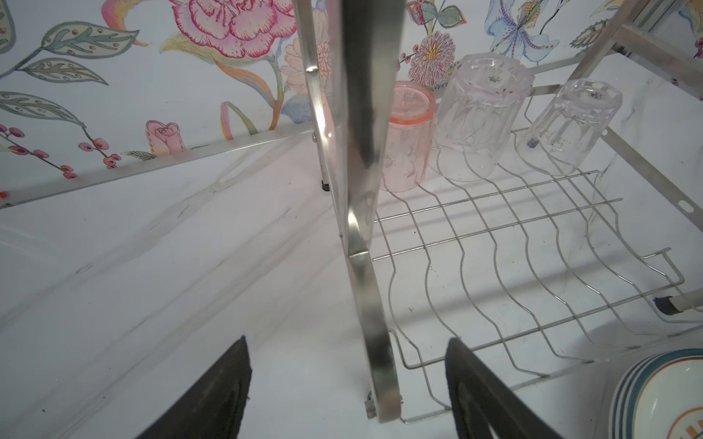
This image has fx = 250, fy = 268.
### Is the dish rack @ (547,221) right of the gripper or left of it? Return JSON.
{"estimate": "right"}

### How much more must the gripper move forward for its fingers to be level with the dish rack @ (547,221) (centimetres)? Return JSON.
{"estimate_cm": 19.6}

